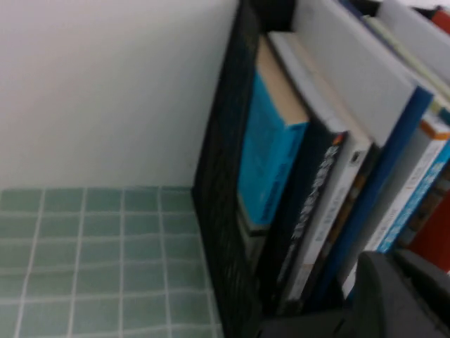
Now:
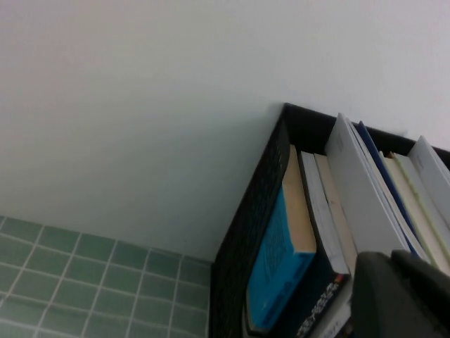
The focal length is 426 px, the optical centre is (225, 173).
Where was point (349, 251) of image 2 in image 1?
[342, 112]
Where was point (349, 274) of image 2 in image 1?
[348, 130]
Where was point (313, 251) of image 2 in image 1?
[306, 120]
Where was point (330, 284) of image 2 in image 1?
[329, 148]
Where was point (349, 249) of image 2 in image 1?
[341, 111]
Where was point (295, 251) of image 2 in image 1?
[287, 125]
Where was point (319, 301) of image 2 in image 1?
[319, 172]
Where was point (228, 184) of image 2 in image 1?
[190, 96]
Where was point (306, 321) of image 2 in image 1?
[309, 199]
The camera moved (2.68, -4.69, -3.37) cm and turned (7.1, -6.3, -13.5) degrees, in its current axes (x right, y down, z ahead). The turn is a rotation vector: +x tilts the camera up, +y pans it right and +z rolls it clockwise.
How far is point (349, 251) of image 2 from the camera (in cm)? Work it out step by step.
Same point in image 1: (342, 112)
Lens distortion: small
Without the rotation = (342, 112) rotated by (-7.1, 6.3, 13.5) degrees = (398, 199)
Disparity in y = 199 - 251 = -52 px
Pixels from centre = 199 - 173 = 26 px
Depth = (focal length * move down - pixels from centre * move ahead) / disparity = (426 * (-4.69) - 26 * (-3.37)) / (-52) = (-1997.94 - (-87.62)) / (-52) = -1910.32 / (-52) = 36.7 cm
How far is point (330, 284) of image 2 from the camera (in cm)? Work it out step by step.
Same point in image 1: (329, 148)
Lens distortion: small
Without the rotation = (329, 148) rotated by (-7.1, 6.3, 13.5) degrees = (377, 232)
Disparity in y = 232 - 284 = -52 px
Pixels from centre = 232 - 173 = 59 px
Depth = (focal length * move down - pixels from centre * move ahead) / disparity = (426 * (-4.69) - 59 * (-3.37)) / (-52) = (-1997.94 - (-198.83)) / (-52) = -1799.11 / (-52) = 34.6 cm
